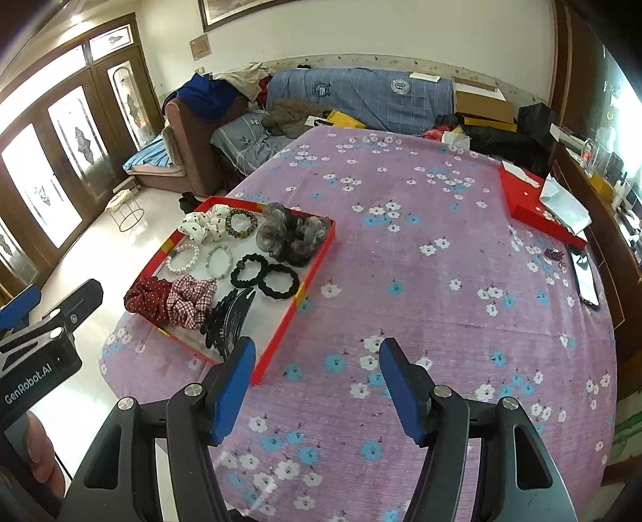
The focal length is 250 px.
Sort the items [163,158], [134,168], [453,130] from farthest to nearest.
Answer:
[134,168] > [163,158] > [453,130]

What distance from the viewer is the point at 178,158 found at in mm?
1590

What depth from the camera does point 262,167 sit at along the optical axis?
55.8 cm

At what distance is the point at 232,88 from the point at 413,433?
2131 millimetres

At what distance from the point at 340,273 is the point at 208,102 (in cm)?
177.1

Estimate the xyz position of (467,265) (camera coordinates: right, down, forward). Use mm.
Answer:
(239, -18, 338)

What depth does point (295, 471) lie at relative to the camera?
196 mm

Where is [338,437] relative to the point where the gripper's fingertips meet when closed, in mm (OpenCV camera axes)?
(22, 133, 92)

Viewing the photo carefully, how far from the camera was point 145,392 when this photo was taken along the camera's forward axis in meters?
0.250

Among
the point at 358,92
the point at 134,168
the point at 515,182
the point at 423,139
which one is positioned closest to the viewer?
the point at 515,182

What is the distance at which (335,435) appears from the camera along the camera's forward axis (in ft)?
0.732

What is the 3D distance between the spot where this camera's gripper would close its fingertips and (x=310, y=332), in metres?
0.175

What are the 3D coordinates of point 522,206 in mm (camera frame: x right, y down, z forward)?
(430, -147, 367)

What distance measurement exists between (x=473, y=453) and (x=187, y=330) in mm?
399

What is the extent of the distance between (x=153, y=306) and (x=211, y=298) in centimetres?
9.1

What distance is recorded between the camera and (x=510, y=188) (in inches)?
16.27

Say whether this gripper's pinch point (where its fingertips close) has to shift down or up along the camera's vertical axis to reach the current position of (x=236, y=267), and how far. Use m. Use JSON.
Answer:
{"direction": "up", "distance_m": 0.051}

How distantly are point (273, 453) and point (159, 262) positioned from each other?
0.353 metres

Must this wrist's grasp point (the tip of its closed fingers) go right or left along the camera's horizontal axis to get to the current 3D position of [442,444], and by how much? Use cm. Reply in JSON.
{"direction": "right", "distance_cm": 3.4}

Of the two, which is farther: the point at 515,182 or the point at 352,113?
the point at 352,113

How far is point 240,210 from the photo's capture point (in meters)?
0.406

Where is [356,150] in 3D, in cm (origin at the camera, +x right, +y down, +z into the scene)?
(10.3, -33.3, 58.4)

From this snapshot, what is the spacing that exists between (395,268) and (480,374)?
0.637ft

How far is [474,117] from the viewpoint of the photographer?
0.910 m

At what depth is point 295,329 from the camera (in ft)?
0.999

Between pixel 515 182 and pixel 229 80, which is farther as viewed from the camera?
pixel 229 80

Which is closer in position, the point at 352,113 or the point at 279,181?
the point at 279,181
